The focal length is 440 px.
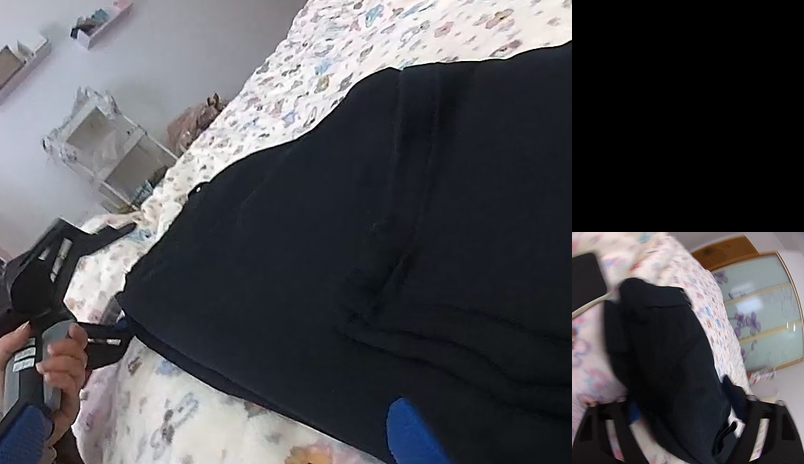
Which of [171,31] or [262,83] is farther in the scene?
[171,31]

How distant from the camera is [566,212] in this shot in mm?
137

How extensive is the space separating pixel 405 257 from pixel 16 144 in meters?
2.433

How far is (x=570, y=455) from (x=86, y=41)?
9.072 ft

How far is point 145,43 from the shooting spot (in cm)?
245.9

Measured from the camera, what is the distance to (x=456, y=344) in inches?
5.56

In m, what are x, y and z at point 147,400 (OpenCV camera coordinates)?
(-0.093, 0.115, 0.274)

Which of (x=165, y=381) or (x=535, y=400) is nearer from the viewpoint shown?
(x=535, y=400)

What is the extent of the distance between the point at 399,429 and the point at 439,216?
0.356 feet

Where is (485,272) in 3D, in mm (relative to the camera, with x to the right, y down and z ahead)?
(75, 13, 151)

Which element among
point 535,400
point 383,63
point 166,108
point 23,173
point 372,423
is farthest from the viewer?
point 166,108

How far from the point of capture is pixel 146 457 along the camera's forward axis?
0.227 meters

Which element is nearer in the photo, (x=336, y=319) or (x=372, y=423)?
(x=372, y=423)

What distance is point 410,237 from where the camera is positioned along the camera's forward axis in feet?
0.630

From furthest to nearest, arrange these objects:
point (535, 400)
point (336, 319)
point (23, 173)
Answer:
point (23, 173) > point (336, 319) > point (535, 400)

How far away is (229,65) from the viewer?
274.1 centimetres

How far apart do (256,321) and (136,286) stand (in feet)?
0.801

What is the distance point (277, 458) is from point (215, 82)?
2768 millimetres

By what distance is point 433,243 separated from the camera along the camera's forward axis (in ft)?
0.591

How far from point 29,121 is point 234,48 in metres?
1.410

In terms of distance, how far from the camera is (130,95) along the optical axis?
239.9cm

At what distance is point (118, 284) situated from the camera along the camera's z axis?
1.875 feet

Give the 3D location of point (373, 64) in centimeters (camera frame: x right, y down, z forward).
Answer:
(10.5, -19.2, 47.5)
